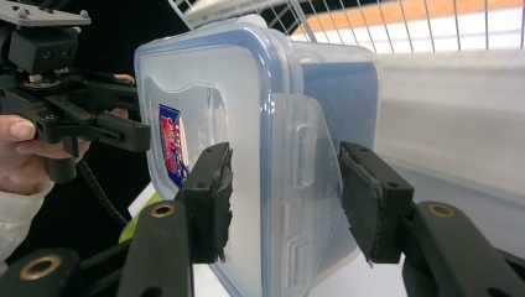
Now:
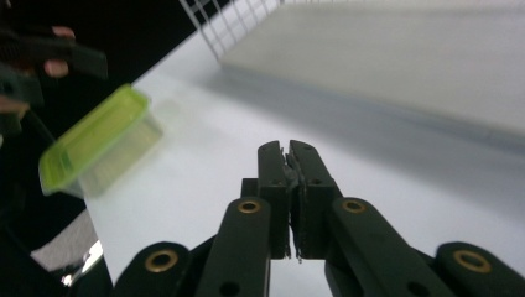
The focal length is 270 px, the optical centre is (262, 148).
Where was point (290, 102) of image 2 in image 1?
hidden
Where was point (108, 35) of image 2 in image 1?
hidden
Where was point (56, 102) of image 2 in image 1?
[105, 155]
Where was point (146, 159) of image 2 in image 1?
hidden
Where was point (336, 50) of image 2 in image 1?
[392, 113]
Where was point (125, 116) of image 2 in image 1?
hidden
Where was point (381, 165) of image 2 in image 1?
hidden
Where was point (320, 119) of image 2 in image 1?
hidden
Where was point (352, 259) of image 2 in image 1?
on the gripper
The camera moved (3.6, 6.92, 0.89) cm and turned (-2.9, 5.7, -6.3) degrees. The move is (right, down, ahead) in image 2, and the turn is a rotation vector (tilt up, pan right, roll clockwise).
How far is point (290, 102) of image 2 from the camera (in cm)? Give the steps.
In image 1: hidden, so can't triangulate
Estimated depth: about 29.5 cm
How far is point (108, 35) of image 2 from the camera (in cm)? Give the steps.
In image 1: hidden, so can't triangulate
Estimated depth: about 86.9 cm
